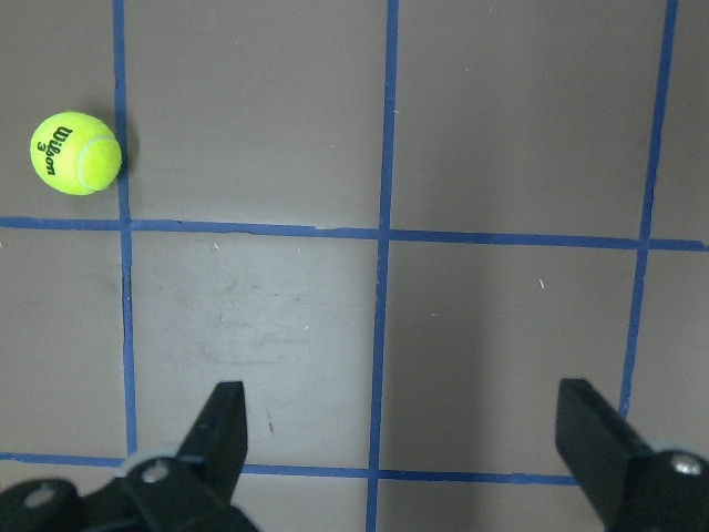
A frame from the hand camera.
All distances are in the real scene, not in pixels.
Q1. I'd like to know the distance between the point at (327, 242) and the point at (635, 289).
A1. 29.3 cm

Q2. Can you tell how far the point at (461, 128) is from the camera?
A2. 46.7 cm

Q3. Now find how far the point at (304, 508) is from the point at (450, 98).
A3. 42.2 cm

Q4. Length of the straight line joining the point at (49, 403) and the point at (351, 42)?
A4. 45.0 cm

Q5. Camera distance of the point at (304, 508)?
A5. 52.3 cm

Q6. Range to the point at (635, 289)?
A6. 48.8 cm

